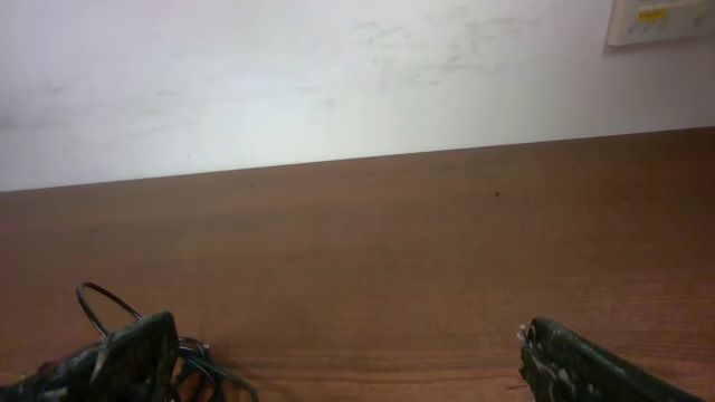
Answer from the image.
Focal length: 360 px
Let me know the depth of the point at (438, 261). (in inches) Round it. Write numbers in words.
Fifteen inches
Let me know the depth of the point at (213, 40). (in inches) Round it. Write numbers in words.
Twenty-two inches
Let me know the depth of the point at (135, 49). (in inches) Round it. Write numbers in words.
Twenty-two inches
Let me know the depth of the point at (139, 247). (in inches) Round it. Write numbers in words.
Eighteen inches
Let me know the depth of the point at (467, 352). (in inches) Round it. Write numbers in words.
Eleven inches
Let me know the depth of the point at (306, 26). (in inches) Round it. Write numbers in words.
Twenty-one inches
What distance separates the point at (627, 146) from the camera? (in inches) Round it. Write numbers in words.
Twenty-two inches
